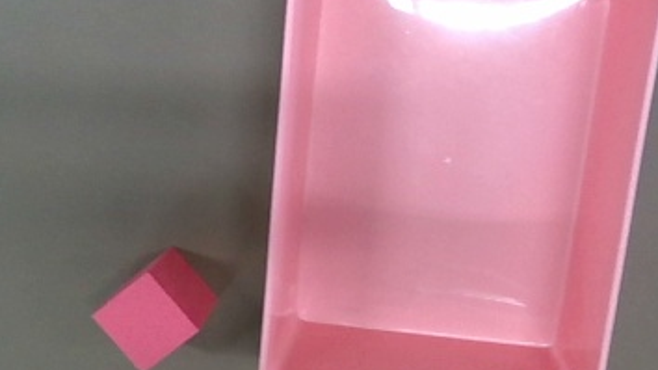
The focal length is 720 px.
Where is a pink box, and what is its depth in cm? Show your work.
Location: (158, 313)
Endpoints: (119, 345), (198, 277)
Span in pixels = sqrt((198 - 119)^2 + (345 - 277)^2) = 104 px
Physical span ≈ 7.8 cm
Depth = focal length * physical span / span in pixels = 720 * 7.8 / 104 = 54.0 cm
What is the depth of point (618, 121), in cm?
50.4
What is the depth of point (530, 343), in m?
0.599
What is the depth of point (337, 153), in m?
0.578
